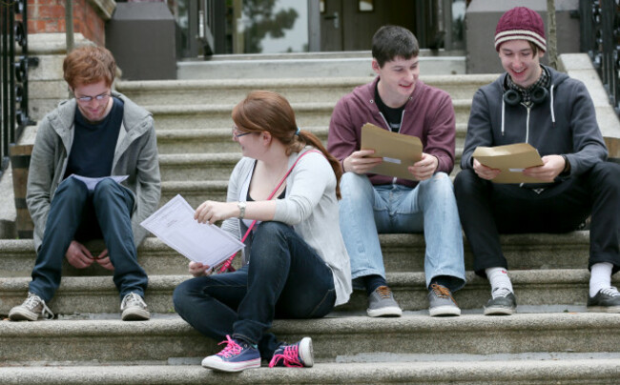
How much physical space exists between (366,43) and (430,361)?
16.8 metres

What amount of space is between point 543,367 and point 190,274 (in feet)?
6.44

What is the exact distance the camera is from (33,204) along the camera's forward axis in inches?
249

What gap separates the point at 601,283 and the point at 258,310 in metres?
1.43

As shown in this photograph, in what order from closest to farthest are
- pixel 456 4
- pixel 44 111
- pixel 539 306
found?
pixel 539 306 < pixel 44 111 < pixel 456 4

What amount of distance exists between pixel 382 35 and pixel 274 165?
1042mm

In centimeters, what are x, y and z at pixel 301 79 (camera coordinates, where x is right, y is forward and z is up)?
(-5, 1027, 75)

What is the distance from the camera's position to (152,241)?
657 cm

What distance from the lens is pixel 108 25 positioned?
1151cm

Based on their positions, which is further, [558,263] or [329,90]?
[329,90]

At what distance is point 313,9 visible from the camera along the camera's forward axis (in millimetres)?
15016

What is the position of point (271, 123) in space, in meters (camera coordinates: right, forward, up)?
(-0.13, 5.20, 0.23)

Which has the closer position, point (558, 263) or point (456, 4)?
point (558, 263)

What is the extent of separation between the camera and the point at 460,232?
583 cm

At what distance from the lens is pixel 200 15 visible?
12.3 meters

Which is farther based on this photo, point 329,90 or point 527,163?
point 329,90

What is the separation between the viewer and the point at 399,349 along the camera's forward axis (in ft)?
17.5

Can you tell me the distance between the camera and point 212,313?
507 cm

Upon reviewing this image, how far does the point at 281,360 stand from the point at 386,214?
1566 mm

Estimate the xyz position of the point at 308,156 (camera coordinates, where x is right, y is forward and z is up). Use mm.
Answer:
(-5, 5316, 123)

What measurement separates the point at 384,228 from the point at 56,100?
345cm

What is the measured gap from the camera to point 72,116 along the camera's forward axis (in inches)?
256

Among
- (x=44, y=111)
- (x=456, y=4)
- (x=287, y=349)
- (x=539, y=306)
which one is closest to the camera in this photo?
(x=287, y=349)
